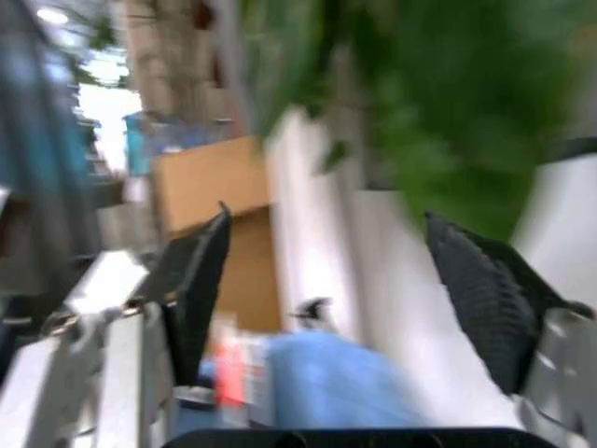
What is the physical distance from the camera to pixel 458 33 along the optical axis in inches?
10.28

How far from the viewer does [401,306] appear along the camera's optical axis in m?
0.456

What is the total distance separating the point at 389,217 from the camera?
0.440 m

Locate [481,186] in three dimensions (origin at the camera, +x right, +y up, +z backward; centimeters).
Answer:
(17.1, 2.8, -27.6)

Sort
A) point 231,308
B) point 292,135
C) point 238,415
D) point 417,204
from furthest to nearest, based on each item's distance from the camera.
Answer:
1. point 231,308
2. point 292,135
3. point 417,204
4. point 238,415

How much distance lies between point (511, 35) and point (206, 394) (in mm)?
349

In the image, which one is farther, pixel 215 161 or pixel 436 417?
pixel 215 161

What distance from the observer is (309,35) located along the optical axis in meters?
0.306

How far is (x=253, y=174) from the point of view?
2.953ft

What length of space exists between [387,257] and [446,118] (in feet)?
0.684

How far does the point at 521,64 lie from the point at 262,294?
2.775 feet

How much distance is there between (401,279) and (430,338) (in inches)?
2.91

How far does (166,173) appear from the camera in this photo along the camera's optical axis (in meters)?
0.815

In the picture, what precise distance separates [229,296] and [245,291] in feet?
0.176

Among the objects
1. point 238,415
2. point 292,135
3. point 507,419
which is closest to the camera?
point 238,415

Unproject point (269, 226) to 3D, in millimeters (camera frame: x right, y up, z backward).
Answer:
(-89, 1, -976)

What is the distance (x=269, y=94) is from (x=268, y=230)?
0.646m

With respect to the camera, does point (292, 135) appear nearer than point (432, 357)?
No

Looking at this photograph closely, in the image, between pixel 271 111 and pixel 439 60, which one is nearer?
pixel 439 60

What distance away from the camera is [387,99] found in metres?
0.332

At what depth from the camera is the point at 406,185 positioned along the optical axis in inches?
12.96

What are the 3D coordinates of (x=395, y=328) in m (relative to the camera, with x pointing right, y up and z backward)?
(0.157, -0.120, -0.474)

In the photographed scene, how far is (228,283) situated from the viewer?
0.934m
